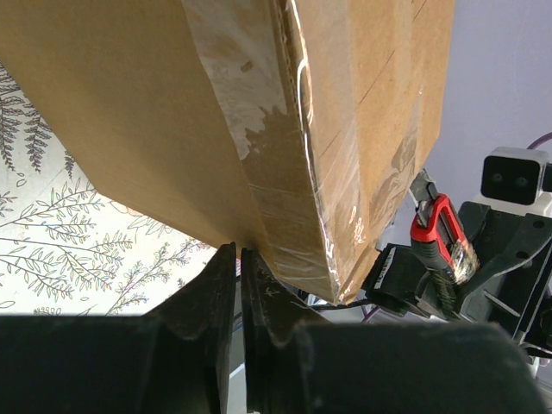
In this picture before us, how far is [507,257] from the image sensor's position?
0.911ft

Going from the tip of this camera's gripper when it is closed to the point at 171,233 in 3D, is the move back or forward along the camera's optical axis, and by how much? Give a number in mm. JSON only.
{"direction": "forward", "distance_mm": 132}

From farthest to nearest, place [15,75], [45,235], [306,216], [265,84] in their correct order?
[45,235]
[15,75]
[306,216]
[265,84]

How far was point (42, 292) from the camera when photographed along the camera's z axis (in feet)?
0.674

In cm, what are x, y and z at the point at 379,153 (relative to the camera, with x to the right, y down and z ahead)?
(3.3, -1.7, 12.4)

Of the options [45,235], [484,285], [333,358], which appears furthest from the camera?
[484,285]

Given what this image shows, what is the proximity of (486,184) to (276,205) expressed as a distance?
303 millimetres

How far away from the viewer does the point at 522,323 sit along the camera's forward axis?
28.8 cm

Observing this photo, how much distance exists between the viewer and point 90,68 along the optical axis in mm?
113

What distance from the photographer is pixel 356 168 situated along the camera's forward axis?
0.110m

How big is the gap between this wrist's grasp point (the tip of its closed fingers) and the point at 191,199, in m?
0.031

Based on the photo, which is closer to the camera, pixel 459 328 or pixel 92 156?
pixel 459 328

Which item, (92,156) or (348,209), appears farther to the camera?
(92,156)

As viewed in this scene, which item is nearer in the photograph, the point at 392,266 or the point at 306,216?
the point at 306,216

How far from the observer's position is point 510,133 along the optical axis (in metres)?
0.688

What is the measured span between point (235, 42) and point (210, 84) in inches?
0.58

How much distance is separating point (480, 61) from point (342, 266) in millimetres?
718

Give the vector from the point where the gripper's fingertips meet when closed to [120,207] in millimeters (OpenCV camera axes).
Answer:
(-87, -20, 87)

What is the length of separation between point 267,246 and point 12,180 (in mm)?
142

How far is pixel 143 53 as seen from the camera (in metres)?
0.092

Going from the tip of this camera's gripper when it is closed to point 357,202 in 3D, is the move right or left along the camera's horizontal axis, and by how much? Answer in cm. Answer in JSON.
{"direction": "right", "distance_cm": 4.0}

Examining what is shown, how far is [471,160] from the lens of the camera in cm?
73.1

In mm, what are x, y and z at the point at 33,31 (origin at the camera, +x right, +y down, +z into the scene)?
(-83, -60, 120)

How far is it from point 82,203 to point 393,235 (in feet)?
2.271

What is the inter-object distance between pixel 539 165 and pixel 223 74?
32.0 cm

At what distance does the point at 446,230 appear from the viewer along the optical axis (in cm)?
22.6

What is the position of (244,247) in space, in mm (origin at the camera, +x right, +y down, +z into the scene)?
(-12, 15, 139)
